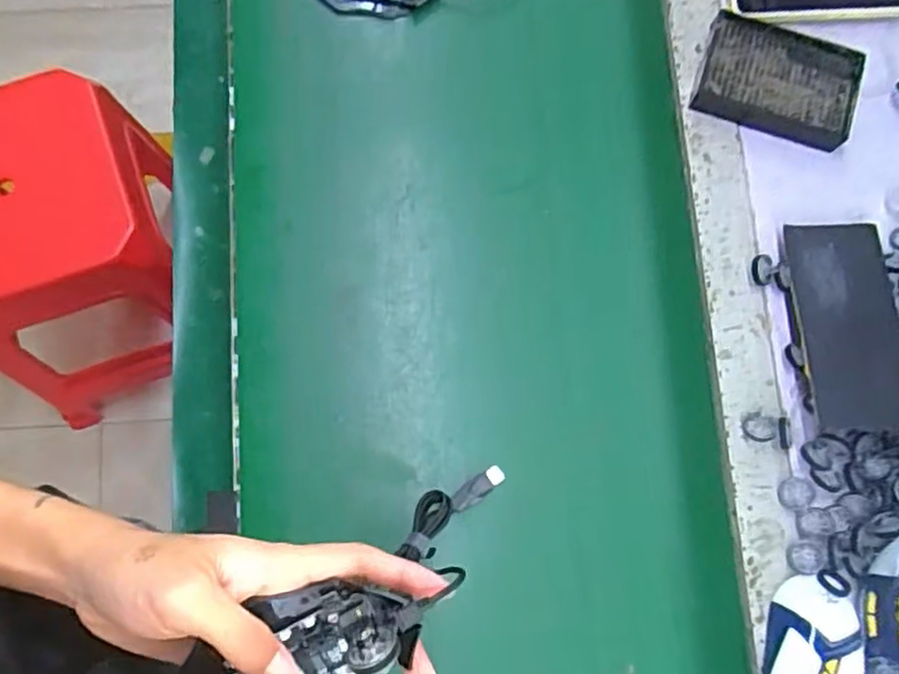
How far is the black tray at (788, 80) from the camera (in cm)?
62.0
